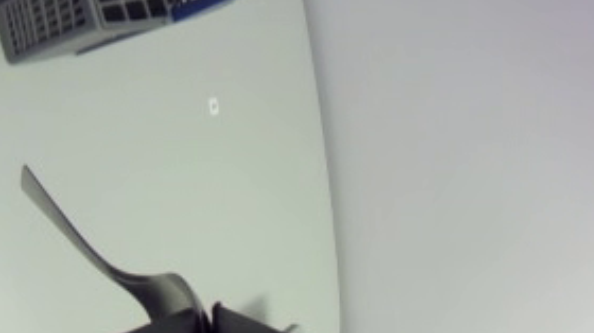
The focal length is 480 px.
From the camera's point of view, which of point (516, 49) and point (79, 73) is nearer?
point (79, 73)

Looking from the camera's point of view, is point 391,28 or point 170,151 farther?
point 391,28

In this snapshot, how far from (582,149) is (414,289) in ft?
1.152

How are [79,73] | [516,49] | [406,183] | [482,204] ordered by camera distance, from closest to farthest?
[79,73]
[516,49]
[482,204]
[406,183]

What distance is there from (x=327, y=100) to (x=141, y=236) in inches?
16.99

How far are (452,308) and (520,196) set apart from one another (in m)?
0.215

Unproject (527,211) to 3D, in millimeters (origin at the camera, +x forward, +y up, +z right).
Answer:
(654, -60, 342)

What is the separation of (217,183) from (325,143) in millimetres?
297

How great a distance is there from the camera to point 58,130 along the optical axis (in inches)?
13.92

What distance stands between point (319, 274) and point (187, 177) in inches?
13.24

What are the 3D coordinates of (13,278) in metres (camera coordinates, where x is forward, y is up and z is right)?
(0.310, -0.084, -0.210)

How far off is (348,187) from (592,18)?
470mm

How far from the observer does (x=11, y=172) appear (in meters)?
0.314

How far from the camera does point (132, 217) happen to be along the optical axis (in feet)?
1.384

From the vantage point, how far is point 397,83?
714 mm

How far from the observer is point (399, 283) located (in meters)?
0.777

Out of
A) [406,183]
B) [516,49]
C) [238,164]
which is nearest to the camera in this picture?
[238,164]

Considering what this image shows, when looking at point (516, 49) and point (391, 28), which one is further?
point (391, 28)

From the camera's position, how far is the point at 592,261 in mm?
612

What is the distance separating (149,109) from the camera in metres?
0.446

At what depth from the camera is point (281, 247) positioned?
65.0 centimetres

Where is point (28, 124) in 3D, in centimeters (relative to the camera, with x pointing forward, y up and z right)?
(32.8, 3.5, -20.4)

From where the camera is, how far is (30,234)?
1.071 ft
